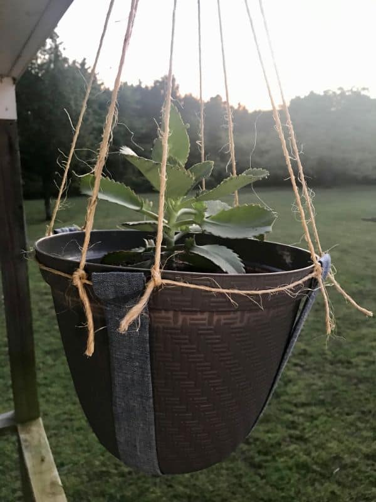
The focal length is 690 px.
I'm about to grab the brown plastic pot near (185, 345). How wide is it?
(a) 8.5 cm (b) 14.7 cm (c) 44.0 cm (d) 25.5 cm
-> d
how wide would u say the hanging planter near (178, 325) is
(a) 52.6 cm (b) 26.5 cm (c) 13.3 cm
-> b
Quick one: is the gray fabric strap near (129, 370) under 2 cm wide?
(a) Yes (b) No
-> b
